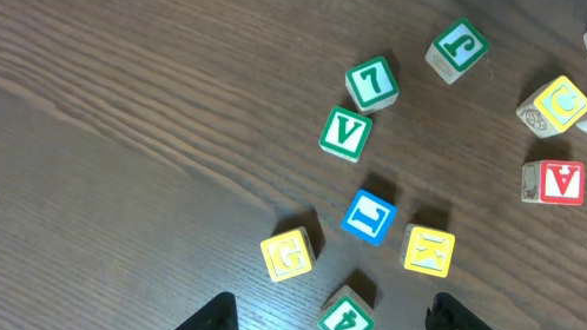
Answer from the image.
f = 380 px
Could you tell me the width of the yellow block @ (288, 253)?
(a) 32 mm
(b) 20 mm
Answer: (a)
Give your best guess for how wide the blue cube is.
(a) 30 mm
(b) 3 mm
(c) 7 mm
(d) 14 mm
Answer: (a)
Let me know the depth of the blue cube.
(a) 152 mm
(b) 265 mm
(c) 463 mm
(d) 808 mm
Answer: (b)
